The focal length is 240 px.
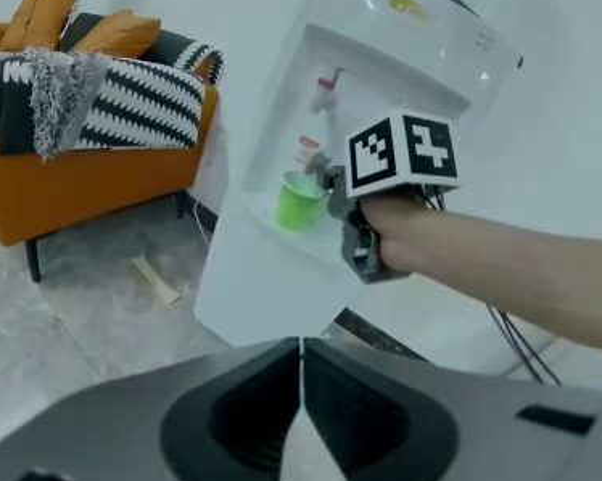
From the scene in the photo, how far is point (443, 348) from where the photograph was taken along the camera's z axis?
75.9 cm

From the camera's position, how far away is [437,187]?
0.187 meters

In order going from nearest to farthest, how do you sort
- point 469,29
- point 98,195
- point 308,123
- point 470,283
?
point 470,283, point 469,29, point 308,123, point 98,195

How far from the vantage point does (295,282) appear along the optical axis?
44.9cm

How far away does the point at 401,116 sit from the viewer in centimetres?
17.2

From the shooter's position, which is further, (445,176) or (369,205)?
(369,205)

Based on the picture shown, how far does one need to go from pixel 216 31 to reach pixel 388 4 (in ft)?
2.229

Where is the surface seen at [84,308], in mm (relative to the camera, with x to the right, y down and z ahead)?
(-565, 187, 512)

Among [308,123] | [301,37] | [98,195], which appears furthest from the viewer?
[98,195]

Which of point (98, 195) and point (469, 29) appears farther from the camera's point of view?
point (98, 195)

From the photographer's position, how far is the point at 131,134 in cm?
46.9

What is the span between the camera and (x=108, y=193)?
0.553 metres

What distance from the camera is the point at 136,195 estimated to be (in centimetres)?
65.5

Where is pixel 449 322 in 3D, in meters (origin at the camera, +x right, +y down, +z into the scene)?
(0.485, 0.277, 0.712)

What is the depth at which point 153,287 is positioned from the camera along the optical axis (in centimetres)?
66.2

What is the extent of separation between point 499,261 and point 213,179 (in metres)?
0.868

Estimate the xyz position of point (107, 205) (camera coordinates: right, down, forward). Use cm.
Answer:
(-54.2, -9.0, 57.4)

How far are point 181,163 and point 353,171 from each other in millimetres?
714

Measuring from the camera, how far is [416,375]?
0.064 m

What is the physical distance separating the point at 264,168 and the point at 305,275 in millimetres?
202

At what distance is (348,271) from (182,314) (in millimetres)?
506

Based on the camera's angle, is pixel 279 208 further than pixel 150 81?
No

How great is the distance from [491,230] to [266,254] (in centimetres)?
35.7
